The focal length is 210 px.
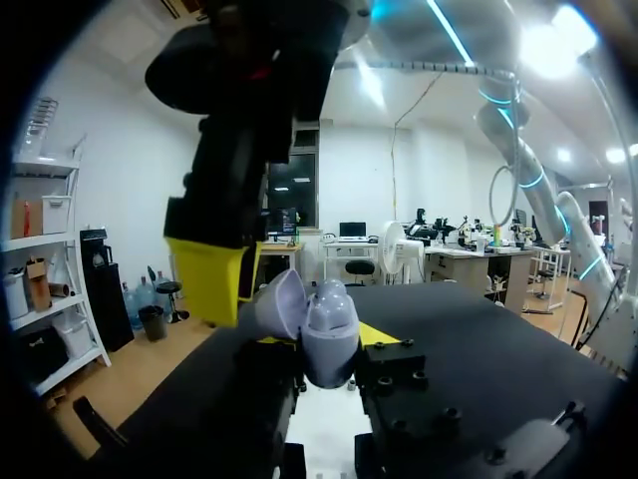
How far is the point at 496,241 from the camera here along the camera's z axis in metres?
1.421

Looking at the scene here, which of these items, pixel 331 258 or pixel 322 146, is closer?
pixel 331 258

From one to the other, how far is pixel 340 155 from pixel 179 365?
2.932 metres

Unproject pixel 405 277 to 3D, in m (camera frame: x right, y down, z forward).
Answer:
(0.471, 0.207, 1.218)

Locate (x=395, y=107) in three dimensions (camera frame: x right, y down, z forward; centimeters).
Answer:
(86.1, -176.6, 219.1)

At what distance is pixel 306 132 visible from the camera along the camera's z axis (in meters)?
2.829

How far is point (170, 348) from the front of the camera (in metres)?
1.199

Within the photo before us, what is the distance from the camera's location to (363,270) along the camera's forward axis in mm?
1947

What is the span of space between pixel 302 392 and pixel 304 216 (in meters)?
2.853

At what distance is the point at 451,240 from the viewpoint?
2147 millimetres

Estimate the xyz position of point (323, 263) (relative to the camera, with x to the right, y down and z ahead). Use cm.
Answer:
(-6.2, 24.3, 258.7)

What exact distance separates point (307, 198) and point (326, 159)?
24.45 inches

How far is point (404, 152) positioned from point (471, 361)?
2979 millimetres

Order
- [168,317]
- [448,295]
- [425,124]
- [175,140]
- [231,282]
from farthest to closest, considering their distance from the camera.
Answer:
[425,124] → [175,140] → [168,317] → [448,295] → [231,282]

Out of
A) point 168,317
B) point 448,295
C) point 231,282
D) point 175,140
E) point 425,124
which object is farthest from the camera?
point 425,124

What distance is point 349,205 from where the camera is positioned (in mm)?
2802

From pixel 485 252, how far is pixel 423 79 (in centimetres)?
184.2

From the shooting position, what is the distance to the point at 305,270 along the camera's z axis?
2684mm

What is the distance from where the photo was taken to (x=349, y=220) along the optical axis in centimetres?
281.9

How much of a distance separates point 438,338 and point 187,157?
3314 mm

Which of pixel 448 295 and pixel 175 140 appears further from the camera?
pixel 175 140

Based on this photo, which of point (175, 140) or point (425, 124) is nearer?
point (175, 140)

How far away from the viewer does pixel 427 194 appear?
2.551 meters
